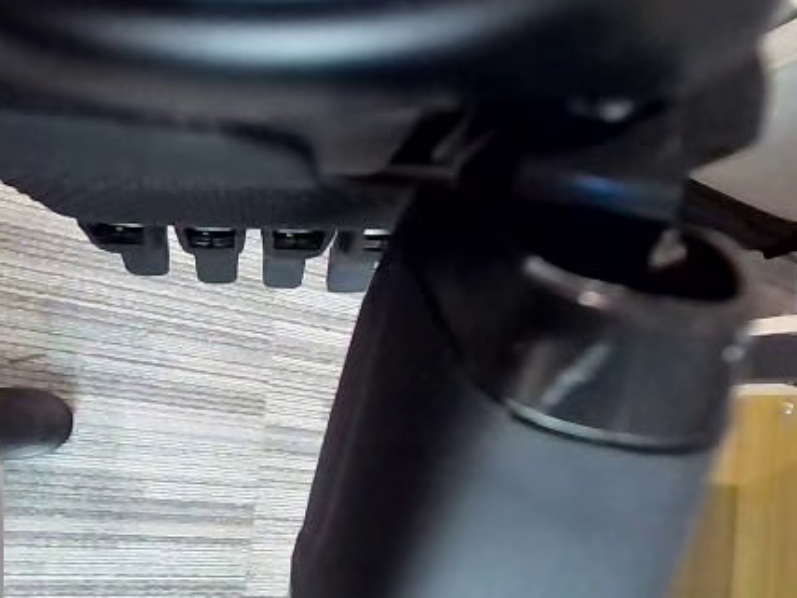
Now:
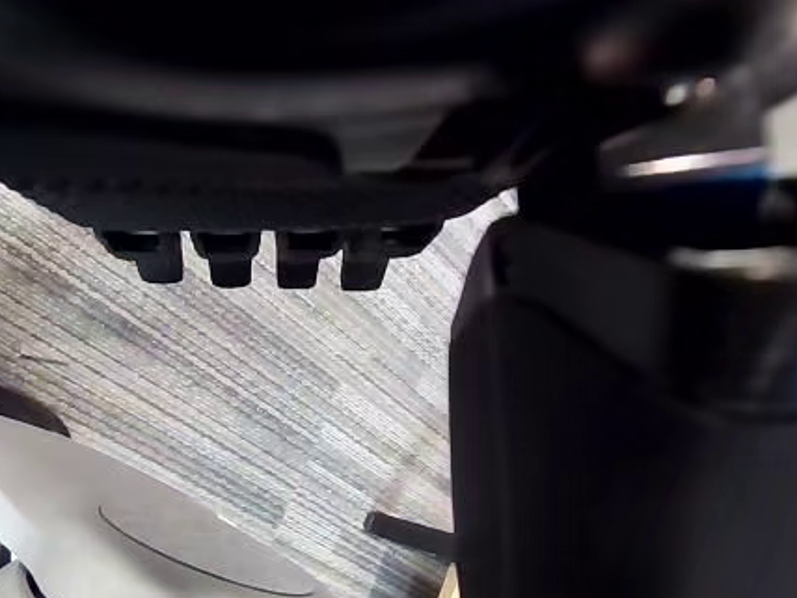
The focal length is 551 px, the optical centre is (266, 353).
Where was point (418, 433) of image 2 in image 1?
hidden
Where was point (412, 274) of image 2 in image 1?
hidden
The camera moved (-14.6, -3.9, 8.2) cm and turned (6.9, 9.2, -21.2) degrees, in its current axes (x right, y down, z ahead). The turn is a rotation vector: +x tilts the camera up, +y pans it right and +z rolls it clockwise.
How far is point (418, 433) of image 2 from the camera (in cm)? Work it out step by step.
Match in image 1: hidden, so can't triangulate
Depth by eye ~ 61.5 cm
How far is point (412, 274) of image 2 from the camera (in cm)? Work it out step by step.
Match in image 1: hidden, so can't triangulate
Depth by eye ~ 60.0 cm
